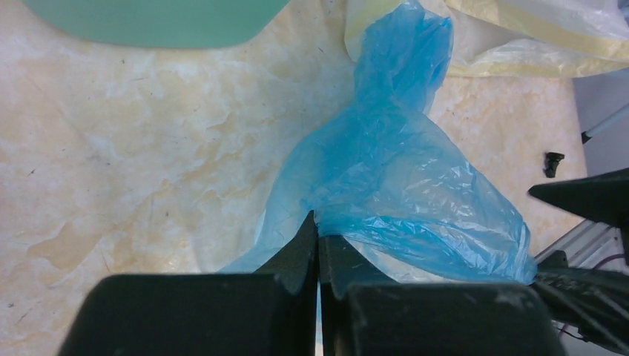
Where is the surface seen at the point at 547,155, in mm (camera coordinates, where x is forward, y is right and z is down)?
(537, 386, -38)

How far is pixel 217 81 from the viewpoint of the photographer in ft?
0.925

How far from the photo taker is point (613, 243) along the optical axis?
64.4 cm

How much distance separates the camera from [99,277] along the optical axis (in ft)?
0.777

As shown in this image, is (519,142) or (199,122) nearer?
(199,122)

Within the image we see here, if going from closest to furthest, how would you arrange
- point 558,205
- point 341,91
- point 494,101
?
point 558,205 < point 341,91 < point 494,101

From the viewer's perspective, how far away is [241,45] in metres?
0.292

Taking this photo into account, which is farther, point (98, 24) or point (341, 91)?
point (341, 91)

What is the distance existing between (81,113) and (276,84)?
0.159m

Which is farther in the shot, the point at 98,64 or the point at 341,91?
the point at 341,91

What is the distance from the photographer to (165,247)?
0.850 ft

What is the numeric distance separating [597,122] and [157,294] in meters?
0.781

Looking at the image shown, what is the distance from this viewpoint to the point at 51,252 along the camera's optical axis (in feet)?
0.734

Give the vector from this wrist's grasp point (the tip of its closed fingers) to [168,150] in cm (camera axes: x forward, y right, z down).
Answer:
(11.3, -12.4, -4.2)

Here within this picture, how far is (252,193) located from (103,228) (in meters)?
0.118

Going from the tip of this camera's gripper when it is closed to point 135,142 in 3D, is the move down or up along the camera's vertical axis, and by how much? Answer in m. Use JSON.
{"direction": "up", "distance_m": 0.048}

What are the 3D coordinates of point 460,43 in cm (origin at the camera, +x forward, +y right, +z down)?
(40.9, 18.1, -17.3)

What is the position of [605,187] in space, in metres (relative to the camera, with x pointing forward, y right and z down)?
(0.251, 0.226, 0.007)

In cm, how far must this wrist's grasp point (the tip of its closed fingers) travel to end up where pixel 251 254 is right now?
16.4

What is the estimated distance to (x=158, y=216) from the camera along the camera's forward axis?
0.257 meters

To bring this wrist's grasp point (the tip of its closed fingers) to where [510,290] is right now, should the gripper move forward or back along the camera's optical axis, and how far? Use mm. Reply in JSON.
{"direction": "back", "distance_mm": 116}

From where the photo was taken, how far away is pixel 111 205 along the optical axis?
0.242 meters

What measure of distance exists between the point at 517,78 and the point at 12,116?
0.606m

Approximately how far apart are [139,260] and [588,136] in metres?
0.753

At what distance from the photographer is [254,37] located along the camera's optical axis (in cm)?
29.8

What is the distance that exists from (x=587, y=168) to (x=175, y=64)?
0.776 metres

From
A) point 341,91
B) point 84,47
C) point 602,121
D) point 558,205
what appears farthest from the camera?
point 602,121
